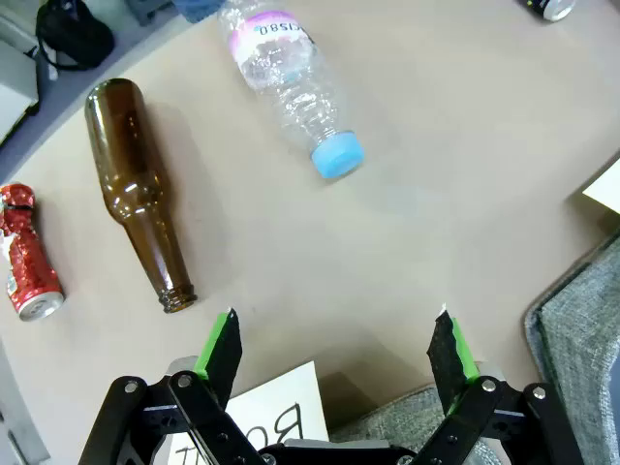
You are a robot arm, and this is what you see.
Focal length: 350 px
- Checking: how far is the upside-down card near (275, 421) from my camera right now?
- 7.7 inches.
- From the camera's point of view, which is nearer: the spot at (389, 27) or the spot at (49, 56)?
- The spot at (389, 27).
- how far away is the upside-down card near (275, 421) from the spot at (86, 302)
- 8.1 inches.
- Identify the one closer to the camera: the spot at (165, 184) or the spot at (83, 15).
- The spot at (165, 184).
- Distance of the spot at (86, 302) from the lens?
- 10.7 inches.
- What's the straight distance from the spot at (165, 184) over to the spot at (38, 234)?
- 7.2 inches.
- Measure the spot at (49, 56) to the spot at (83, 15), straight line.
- 16.9 inches.
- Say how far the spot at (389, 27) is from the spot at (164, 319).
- 11.8 inches.
